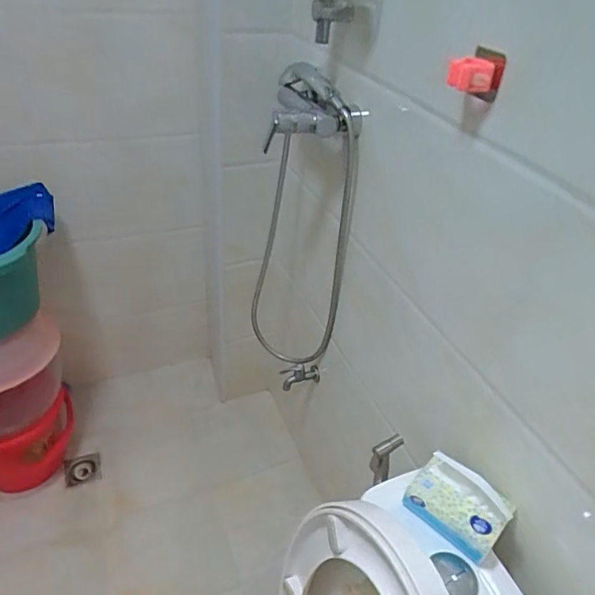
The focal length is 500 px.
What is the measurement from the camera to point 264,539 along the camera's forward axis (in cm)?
152.9

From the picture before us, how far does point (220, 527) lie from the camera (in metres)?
1.580

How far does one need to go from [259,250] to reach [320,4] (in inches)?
29.04

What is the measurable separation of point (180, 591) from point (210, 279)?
3.137ft

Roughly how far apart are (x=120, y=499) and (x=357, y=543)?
1.239 meters

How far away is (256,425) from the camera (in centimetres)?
184.6

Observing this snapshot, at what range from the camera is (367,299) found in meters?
1.265

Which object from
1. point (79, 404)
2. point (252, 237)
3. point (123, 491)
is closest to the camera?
point (252, 237)

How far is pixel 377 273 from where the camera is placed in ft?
3.940

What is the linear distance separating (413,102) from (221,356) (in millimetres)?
1302

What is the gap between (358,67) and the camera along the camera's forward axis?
0.918 m

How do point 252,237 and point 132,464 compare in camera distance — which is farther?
point 132,464

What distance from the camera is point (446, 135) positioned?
3.288 ft

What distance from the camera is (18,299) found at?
45.82 inches

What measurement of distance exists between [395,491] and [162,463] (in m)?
1.220

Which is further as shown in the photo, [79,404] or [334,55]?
[79,404]

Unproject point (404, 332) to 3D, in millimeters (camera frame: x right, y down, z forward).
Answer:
(276, 91, 1288)

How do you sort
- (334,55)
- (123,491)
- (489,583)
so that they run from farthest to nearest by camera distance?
(123,491) > (334,55) > (489,583)

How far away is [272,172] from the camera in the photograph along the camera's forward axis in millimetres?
1328

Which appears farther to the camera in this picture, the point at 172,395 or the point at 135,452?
the point at 172,395

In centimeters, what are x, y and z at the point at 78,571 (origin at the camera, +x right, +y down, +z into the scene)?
(-66.3, 82.9, 150.5)

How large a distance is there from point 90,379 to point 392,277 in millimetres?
1405

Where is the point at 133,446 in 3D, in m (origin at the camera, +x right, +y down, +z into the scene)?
(-0.604, 0.549, 1.831)
